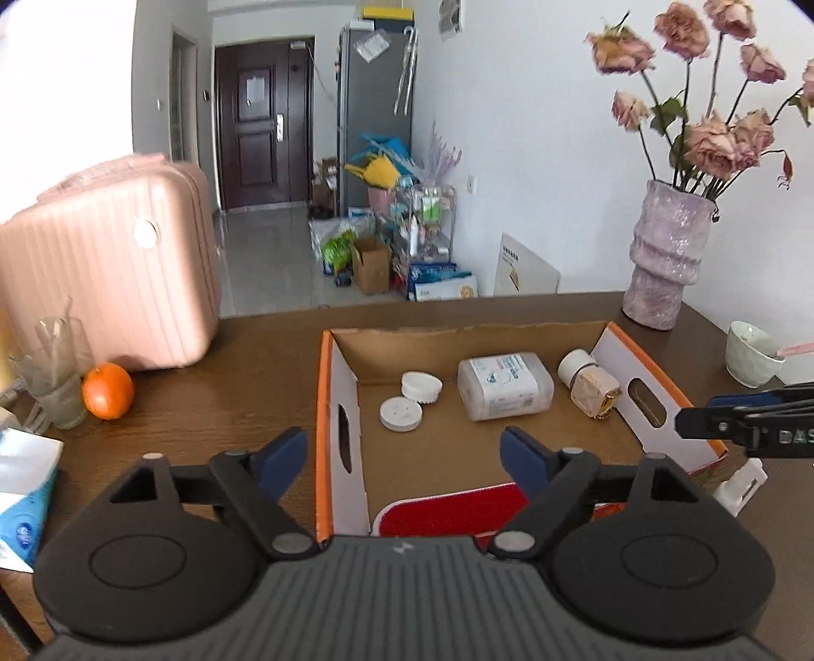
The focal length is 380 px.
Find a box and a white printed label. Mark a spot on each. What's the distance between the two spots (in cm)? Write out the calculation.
Box: at (369, 467), depth ≈ 31.4 cm
White printed label: at (510, 386), depth ≈ 35.0 cm
Difference across the image ≈ 14.6 cm
Depth difference = 35.0 - 31.4 = 3.6 cm
Distance = √(difference across the image² + depth difference²) = √(14.6² + 3.6²) = 15.0 cm
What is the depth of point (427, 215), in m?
1.894
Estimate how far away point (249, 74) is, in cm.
331.7
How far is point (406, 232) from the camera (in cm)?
207.9
